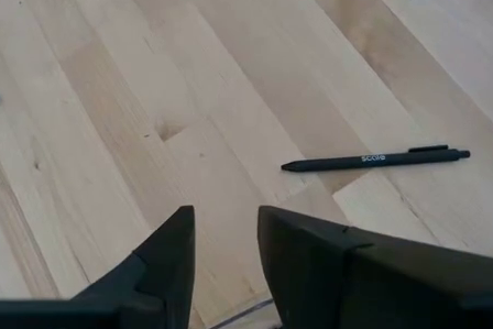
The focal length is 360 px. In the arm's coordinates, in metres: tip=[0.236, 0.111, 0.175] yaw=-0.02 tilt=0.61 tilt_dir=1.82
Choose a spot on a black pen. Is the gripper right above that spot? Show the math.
Black pen: at (427, 154)
Going straight down, the gripper lands at: (258, 238)
Offset right in the picture ≈ 0.135 m
Offset up in the picture ≈ 0.065 m
Picture right, in the arm's axes = (cos(yaw), sin(yaw)) = (cos(-0.02), sin(-0.02)) = (1.000, -0.020)
Picture up, in the arm's axes = (-sin(yaw), cos(yaw)) = (0.020, 1.000)
Move = offset right × picture right + offset up × picture up = 0.135 × (1.000, -0.020) + 0.065 × (0.020, 1.000) = (0.136, 0.062) m
Target = tip + move = (0.236, 0.111) + (0.136, 0.062) = (0.372, 0.173) m
Distance to move = √(0.136² + 0.062²) = 0.149 m
Lined up (within 0.02 m)? 0.149 ≥ 0.02, so no
